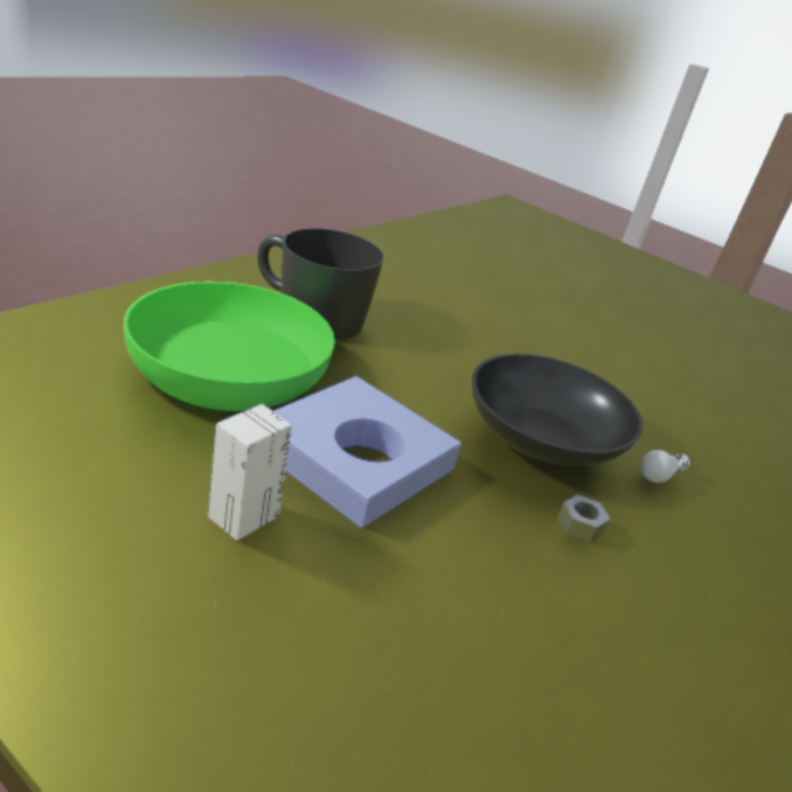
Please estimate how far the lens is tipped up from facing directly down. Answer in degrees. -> 58°
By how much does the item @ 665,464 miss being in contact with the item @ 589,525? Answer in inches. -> 2.7 inches
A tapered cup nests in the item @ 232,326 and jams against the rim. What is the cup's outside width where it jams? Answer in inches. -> 5.6 inches
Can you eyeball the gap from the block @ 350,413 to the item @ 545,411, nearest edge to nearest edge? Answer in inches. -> 1.3 inches
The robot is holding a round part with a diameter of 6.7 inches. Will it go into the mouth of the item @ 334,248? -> Nope
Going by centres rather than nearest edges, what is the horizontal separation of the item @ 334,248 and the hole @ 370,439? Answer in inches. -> 7.8 inches
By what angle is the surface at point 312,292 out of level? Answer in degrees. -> 85°
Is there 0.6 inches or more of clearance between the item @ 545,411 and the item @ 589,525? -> Yep
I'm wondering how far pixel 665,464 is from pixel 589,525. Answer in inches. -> 3.9 inches
